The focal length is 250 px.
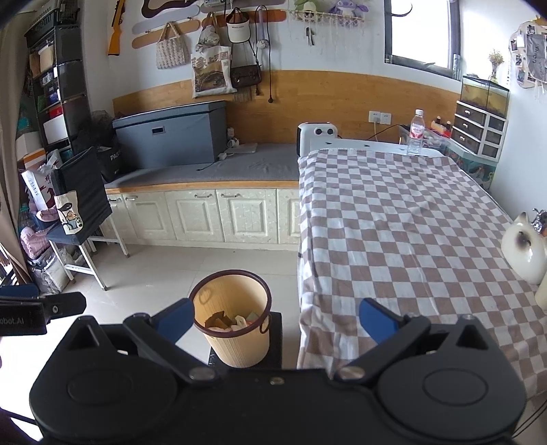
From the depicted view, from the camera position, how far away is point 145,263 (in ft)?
5.084

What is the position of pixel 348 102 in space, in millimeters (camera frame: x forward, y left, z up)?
(1522, -471, 924)

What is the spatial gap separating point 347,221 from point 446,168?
64.4cm

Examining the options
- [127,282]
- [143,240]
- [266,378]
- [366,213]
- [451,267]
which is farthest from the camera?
[143,240]

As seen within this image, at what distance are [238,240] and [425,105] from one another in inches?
64.69

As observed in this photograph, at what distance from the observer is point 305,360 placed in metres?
0.303

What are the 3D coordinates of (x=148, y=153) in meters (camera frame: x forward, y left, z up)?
(1.455, 0.862, 0.552)

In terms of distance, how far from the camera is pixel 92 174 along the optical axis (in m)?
1.147

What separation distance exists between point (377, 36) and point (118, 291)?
7.773 ft

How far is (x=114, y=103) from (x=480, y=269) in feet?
7.982

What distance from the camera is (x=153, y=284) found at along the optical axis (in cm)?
140.4

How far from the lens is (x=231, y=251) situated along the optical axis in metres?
1.635

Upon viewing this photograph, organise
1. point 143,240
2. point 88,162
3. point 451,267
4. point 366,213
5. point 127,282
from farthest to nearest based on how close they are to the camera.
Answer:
1. point 143,240
2. point 127,282
3. point 88,162
4. point 366,213
5. point 451,267

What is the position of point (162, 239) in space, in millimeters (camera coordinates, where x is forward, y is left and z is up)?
(1648, 815, -9)

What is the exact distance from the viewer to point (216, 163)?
57.85 inches

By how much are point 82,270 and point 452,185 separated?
1993 millimetres

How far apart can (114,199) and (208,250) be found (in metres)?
0.757

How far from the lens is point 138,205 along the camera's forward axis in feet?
4.864

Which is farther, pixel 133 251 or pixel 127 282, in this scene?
pixel 133 251

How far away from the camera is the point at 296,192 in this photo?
53.40 inches

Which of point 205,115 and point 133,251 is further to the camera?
point 133,251

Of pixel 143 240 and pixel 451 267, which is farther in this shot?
pixel 143 240

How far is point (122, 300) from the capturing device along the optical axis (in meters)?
1.292
